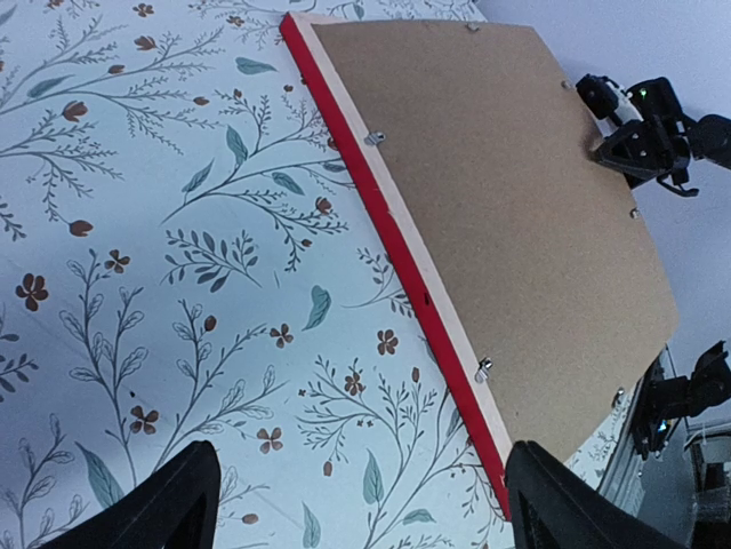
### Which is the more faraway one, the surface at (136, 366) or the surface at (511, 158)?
the surface at (511, 158)

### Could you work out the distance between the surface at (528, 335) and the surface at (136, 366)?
0.252 m

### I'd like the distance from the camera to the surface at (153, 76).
0.201 m

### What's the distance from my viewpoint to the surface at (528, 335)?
0.266 m

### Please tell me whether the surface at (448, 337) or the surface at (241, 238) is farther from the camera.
the surface at (448, 337)

